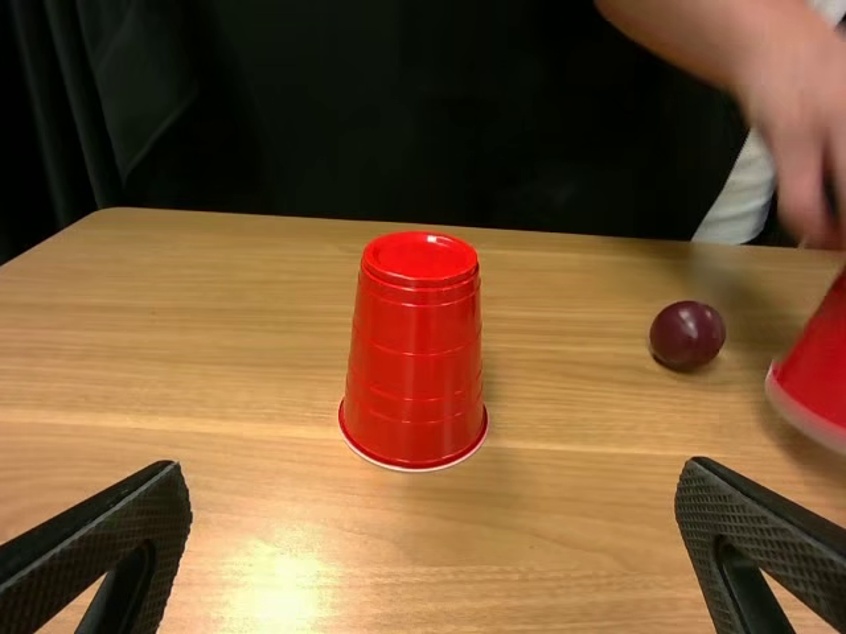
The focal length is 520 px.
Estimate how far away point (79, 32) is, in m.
0.589
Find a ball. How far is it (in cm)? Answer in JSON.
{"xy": [689, 330], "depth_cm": 36.4}
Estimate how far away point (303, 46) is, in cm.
58.4
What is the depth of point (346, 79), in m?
0.598
